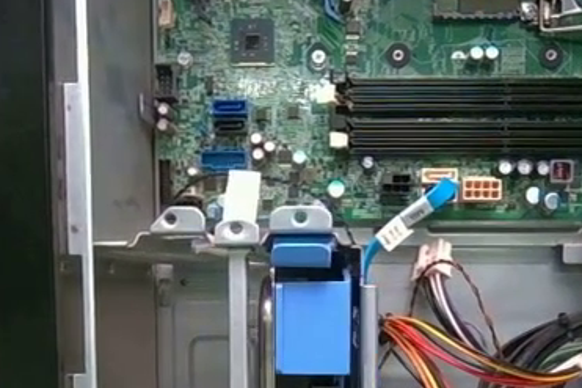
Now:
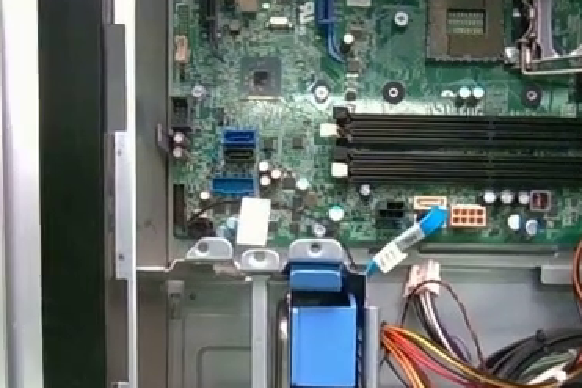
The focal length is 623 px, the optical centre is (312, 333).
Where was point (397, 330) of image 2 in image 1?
[404, 319]
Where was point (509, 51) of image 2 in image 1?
[525, 6]
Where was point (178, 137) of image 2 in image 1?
[162, 108]
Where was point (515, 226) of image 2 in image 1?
[534, 200]
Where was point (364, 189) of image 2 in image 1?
[367, 161]
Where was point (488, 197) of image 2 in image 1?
[504, 167]
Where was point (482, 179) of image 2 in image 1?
[496, 149]
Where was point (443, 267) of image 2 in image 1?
[454, 247]
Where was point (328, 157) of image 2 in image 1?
[327, 128]
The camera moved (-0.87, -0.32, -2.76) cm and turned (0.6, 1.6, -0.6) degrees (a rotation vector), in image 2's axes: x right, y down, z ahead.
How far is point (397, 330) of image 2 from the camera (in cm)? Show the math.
Match in image 1: (404, 319)
Lens distortion: small
Without the rotation = (404, 319) rotated by (-0.6, -1.6, 0.6) degrees = (386, 326)
Disparity in x = 386 - 397 = -11 px
Pixels from centre = 386 - 312 = 74 px
Depth = (focal length * move right - pixels from centre * move ahead) / disparity = (623 * (-0.87) - 74 * (-2.76)) / (-11) = (-542.01 - (-204.24)) / (-11) = -337.77 / (-11) = 30.7 cm
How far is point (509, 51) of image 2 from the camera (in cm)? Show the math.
Match in image 1: (525, 6)
Lens distortion: small
Without the rotation = (525, 6) rotated by (-0.6, -1.6, 0.6) degrees = (508, 19)
Disparity in y = 19 - 51 = -32 px
Pixels from centre = 19 - 333 = -314 px
Depth = (focal length * move down - pixels from centre * move ahead) / disparity = (623 * (-0.32) - (-314) * (-2.76)) / (-32) = (-199.36 - 866.64) / (-32) = -1066 / (-32) = 33.3 cm
